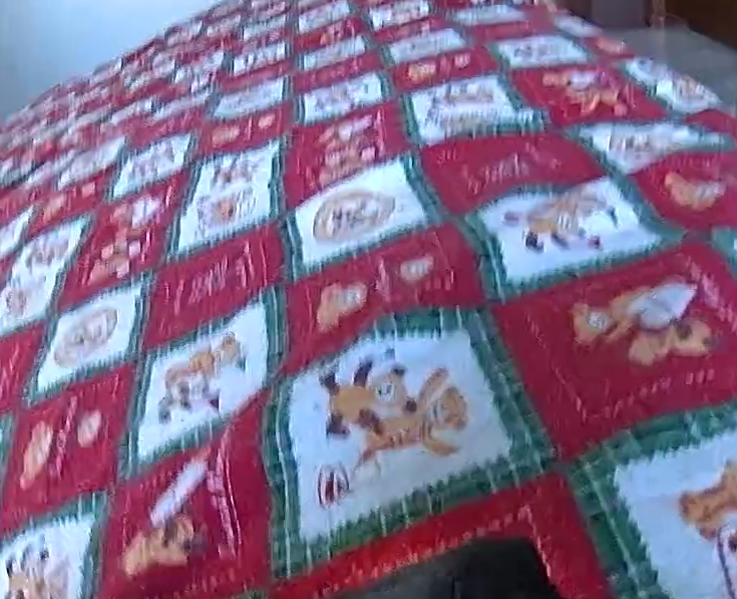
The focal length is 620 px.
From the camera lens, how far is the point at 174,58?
3.334 ft

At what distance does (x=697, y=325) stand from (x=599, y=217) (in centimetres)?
10.4

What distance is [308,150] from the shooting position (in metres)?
0.500

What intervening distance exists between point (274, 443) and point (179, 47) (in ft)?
3.547

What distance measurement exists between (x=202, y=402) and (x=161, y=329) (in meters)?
0.094

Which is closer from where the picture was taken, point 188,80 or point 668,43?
point 188,80

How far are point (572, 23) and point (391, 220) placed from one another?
45.9cm

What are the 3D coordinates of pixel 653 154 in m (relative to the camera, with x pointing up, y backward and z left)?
(0.096, -0.345, -0.169)

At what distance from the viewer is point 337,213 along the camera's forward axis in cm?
39.3

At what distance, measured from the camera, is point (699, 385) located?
170mm

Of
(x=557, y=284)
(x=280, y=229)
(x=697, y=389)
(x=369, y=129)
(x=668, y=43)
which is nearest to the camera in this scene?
(x=697, y=389)

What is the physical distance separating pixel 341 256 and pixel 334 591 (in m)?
0.210

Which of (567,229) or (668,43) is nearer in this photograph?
(567,229)

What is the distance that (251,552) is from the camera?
0.631ft

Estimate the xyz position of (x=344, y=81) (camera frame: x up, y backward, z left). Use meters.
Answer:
(0.226, -0.612, 0.030)

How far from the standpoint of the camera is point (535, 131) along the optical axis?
409 millimetres

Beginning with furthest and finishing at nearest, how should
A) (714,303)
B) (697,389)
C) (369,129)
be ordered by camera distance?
1. (369,129)
2. (714,303)
3. (697,389)

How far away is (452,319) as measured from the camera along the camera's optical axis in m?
0.249

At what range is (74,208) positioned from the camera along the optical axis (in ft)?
1.875

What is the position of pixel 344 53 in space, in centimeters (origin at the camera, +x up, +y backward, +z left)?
(29.4, -69.6, 3.7)

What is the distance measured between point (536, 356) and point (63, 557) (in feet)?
0.737

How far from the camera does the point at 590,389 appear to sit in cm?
18.7

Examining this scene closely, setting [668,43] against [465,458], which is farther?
[668,43]
